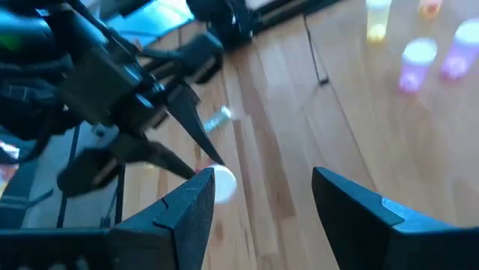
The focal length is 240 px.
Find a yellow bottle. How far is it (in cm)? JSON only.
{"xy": [382, 10], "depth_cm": 27.6}
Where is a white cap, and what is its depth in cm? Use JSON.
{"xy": [420, 52], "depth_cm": 23.2}
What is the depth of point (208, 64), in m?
0.227
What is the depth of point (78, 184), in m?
0.213
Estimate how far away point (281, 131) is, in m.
0.491
